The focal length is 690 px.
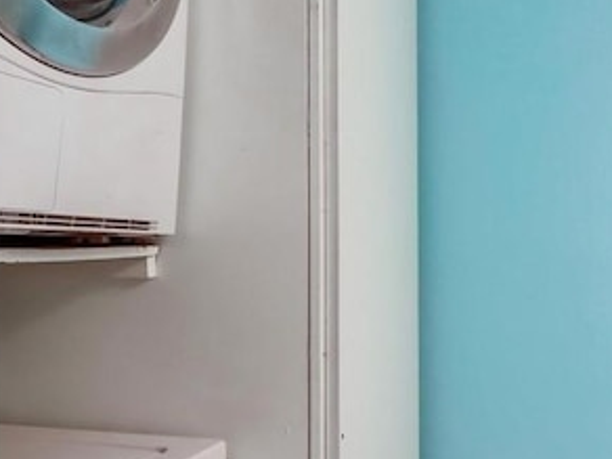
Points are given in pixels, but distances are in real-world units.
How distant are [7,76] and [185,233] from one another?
16.1 inches

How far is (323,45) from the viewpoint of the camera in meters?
1.13

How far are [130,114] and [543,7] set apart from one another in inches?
39.4

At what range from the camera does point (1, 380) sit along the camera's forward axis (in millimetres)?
1353

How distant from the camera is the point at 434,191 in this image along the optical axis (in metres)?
1.65

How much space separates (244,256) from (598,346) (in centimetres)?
86

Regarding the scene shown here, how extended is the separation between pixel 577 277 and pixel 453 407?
1.41 ft

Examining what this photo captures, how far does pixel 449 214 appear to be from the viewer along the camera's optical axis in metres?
1.63

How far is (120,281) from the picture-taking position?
4.10 ft

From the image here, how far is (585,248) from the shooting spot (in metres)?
1.51

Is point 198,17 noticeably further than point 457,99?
No

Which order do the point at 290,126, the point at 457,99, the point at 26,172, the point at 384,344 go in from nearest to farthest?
the point at 26,172 < the point at 290,126 < the point at 384,344 < the point at 457,99

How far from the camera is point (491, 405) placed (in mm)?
1579

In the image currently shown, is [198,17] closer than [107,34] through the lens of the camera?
No

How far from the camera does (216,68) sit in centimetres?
119

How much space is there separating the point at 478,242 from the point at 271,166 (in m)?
0.67

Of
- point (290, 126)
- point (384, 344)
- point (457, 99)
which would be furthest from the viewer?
point (457, 99)

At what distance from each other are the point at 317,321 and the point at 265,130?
1.05 feet

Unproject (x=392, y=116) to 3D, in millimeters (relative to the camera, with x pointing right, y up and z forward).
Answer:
(186, 235, 1438)

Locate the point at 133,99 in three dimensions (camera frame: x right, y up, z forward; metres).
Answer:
(-0.24, 0.19, 1.07)

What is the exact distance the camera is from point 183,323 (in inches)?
47.3

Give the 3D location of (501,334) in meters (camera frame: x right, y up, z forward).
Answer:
(0.47, -0.25, 1.58)
